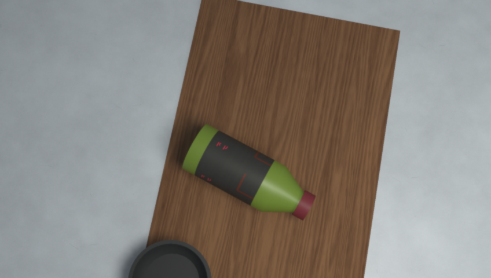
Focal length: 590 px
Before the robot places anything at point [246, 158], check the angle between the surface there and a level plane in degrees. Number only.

22

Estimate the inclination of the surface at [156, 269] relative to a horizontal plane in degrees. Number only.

0

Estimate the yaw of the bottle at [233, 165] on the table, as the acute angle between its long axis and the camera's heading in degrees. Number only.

66

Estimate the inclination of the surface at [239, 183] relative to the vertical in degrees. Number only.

57

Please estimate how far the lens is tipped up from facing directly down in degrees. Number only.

12

